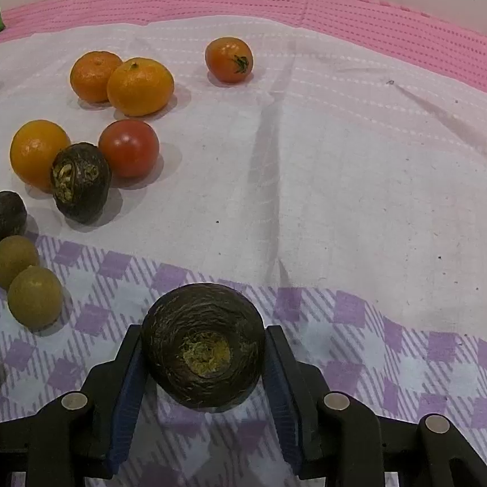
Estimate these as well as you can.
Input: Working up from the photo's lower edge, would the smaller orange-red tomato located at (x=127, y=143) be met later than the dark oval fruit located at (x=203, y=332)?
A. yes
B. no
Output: A. yes
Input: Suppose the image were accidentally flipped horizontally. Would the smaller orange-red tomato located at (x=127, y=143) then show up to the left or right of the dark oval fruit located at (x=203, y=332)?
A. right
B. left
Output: A. right
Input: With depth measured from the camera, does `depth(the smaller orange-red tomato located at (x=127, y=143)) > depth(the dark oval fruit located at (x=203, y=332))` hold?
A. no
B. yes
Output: B. yes
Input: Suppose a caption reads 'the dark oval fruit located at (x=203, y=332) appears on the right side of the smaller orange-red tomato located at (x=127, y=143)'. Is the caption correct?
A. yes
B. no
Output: A. yes
